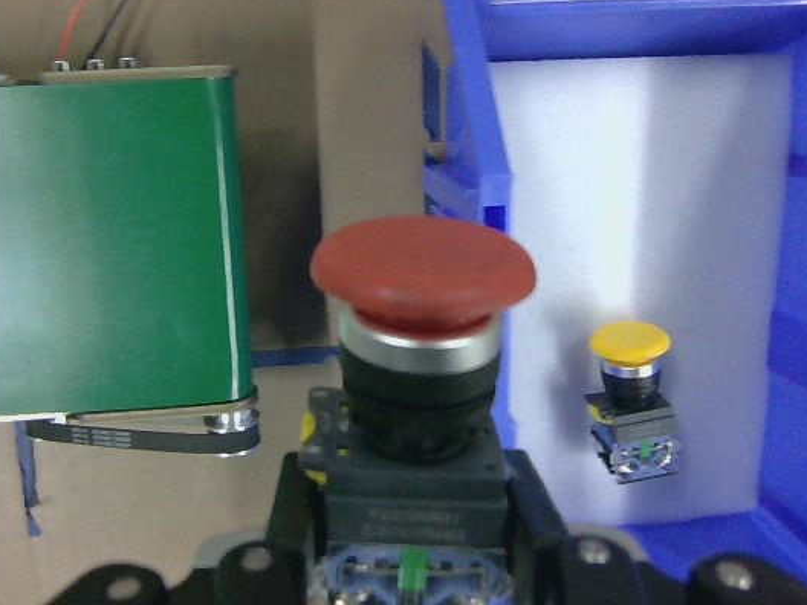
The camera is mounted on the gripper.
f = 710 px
width across the red button located at 418,275: 4.3cm.
